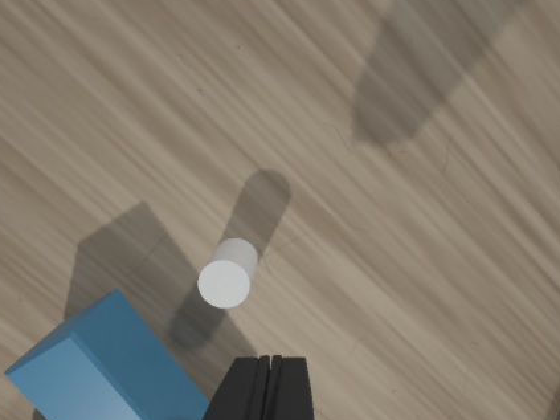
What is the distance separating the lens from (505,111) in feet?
0.493

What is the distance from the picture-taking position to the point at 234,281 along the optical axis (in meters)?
0.143

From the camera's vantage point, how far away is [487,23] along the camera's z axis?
144 mm

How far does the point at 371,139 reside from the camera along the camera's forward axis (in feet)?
0.509

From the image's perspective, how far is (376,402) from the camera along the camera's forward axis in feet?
0.584

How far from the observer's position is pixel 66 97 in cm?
15.9

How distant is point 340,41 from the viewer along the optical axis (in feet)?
0.489

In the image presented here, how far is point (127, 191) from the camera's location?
165 millimetres

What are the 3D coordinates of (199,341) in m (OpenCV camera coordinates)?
(-0.032, 0.052, 0.176)

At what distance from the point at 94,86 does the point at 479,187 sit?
0.461 ft

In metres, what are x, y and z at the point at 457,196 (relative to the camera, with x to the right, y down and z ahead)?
(0.066, -0.005, 0.158)

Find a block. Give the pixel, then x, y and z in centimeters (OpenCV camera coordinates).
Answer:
(114,398), at (-5.2, 6.0, 14.3)

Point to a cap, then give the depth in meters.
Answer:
[228,273], 0.142 meters
